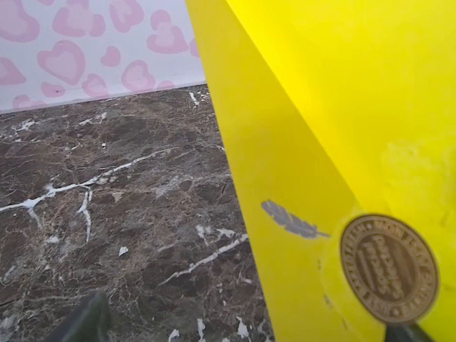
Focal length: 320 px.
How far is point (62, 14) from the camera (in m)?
0.491
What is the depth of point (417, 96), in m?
0.071
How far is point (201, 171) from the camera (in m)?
0.432
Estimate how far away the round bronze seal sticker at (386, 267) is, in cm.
7.7
